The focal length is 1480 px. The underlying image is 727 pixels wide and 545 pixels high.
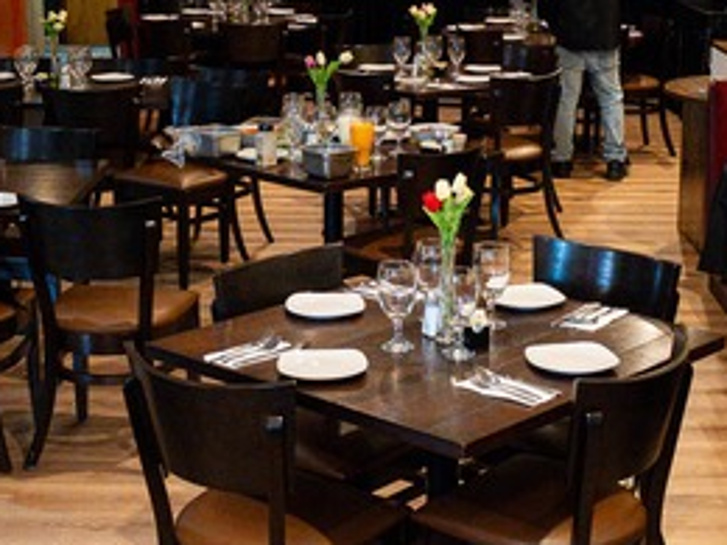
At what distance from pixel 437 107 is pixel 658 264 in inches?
192

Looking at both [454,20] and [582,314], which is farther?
[454,20]

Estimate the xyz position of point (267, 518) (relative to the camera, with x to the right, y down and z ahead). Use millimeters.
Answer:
(-217, 555, 3383)

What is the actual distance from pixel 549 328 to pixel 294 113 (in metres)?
2.57

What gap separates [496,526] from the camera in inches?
131

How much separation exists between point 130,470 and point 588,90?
6376 mm

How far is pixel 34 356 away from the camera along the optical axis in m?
5.15

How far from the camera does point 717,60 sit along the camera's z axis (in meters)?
8.01

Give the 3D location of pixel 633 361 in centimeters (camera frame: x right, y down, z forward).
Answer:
(63, 21, 348)

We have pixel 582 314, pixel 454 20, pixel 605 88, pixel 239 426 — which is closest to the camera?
pixel 239 426

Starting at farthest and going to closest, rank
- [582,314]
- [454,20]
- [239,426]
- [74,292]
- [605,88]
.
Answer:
1. [454,20]
2. [605,88]
3. [74,292]
4. [582,314]
5. [239,426]

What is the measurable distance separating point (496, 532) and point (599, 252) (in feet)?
3.64

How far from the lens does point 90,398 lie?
568 cm

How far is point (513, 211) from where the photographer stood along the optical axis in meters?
8.59

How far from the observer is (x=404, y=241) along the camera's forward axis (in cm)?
585

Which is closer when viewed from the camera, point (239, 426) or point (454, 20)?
point (239, 426)

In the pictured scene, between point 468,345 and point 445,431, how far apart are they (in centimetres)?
53

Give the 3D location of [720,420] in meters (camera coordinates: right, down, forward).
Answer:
(1.30, 0.54, 5.41)

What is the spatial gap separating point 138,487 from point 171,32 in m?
6.02

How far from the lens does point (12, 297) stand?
5.31 meters

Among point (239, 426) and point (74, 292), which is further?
point (74, 292)

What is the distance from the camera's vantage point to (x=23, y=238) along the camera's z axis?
494 cm

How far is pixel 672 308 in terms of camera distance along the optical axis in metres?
3.98
